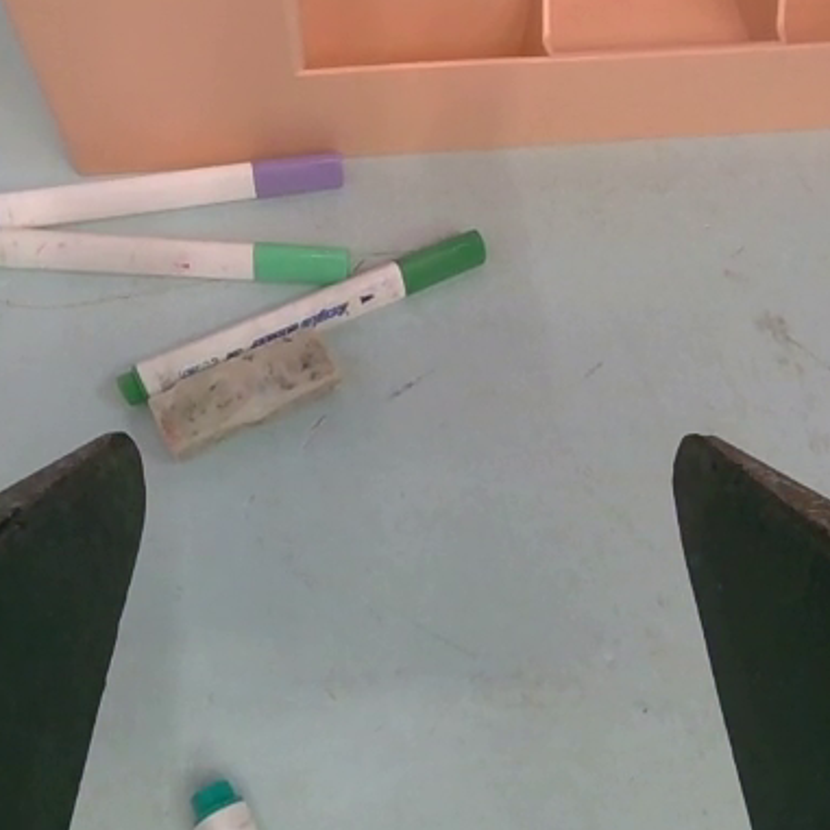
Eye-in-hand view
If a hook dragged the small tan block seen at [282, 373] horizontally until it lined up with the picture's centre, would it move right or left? right
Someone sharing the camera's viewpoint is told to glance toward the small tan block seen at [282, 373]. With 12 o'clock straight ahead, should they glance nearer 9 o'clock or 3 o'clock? 9 o'clock
